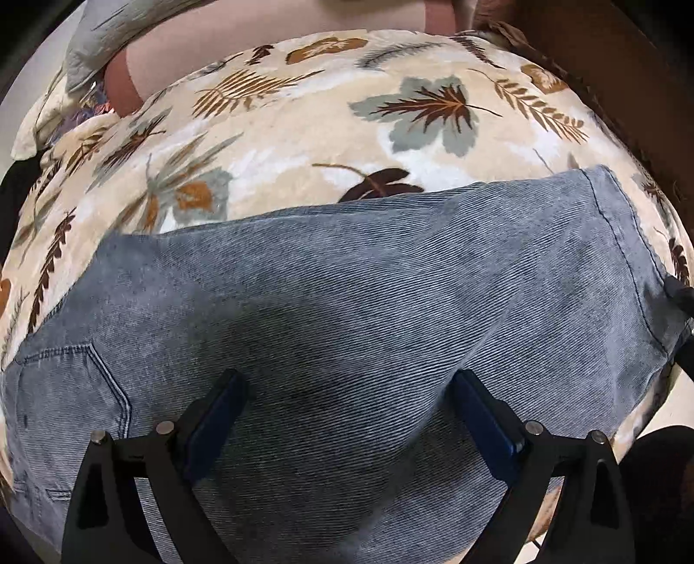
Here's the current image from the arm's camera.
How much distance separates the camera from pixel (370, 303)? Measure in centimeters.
11.8
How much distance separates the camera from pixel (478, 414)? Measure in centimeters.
8.2
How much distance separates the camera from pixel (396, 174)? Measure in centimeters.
16.4
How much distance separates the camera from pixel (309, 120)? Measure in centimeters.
19.3
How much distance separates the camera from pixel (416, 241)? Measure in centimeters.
12.8
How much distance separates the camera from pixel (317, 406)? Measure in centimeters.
10.4
